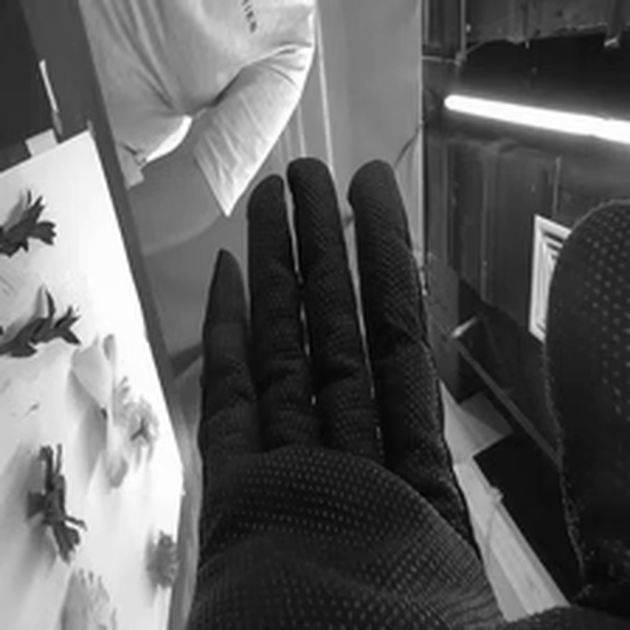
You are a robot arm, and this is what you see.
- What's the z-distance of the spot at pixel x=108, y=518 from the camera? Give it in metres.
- 0.28m.
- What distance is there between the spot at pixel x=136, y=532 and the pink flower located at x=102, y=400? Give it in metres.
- 0.09m.
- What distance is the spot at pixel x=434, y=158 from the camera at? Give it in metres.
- 2.96m.
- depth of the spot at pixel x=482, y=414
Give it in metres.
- 3.47m.
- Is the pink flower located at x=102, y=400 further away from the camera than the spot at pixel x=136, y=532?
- No.
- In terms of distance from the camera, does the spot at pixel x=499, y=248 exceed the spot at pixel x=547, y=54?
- Yes.
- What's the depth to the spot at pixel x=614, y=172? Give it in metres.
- 1.61m.
